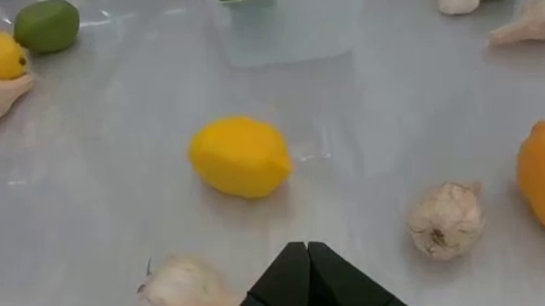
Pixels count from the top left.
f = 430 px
Horizontal direction the lemon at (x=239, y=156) must be moved in the image to align with the gripper: right.
The vertical direction in the picture that takes the lemon to the garlic bulb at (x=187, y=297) is down.
To be horizontally centred in the photo, the garlic bulb would need to move right.
